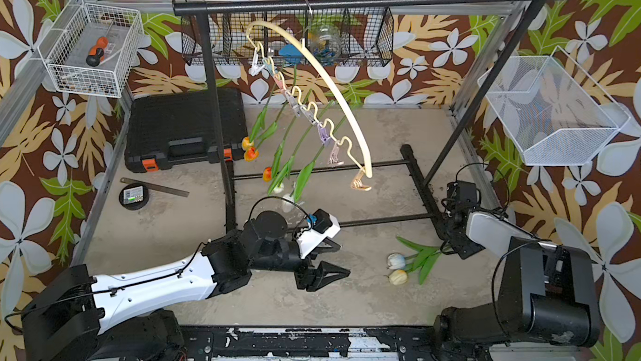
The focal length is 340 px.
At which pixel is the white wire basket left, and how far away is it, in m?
(91, 50), 0.818 m
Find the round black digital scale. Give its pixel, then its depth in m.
(133, 197), 0.977 m
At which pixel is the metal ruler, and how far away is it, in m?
(162, 189), 1.018 m
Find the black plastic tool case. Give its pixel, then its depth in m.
(168, 127), 1.068 m
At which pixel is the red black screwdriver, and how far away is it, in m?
(95, 57), 0.810 m
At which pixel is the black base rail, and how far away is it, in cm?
(245, 346), 76.8 cm
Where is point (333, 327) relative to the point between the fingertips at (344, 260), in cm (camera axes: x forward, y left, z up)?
10.7, 0.6, -19.3
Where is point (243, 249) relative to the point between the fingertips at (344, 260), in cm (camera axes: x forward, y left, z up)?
-9.4, 19.4, 5.1
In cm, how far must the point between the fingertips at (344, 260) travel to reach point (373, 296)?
23.0
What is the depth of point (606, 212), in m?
0.689
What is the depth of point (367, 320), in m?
0.803
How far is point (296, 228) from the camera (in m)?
0.616
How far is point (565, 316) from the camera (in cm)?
43.6
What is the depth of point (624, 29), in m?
0.656
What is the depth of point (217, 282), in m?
0.550
